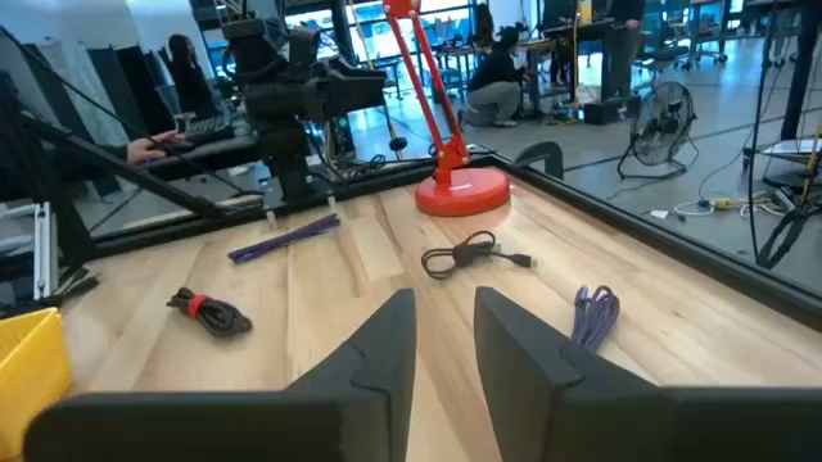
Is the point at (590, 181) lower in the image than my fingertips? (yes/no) no
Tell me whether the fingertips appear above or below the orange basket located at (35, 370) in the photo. above
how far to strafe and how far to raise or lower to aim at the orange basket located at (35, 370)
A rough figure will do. 0.31 m left / 0.16 m down
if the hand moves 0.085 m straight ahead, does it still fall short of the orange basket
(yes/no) yes
